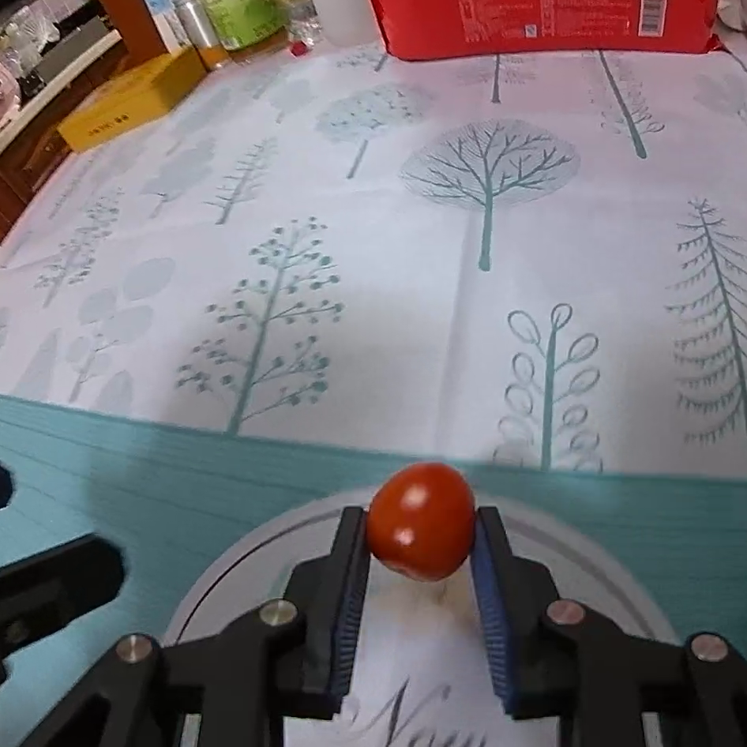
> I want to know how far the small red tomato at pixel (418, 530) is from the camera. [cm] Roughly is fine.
~11cm
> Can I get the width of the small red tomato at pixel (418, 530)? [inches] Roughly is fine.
~1in
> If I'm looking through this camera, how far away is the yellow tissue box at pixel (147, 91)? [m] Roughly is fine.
~0.37m
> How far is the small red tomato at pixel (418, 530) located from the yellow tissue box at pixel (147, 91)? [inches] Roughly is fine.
~21in
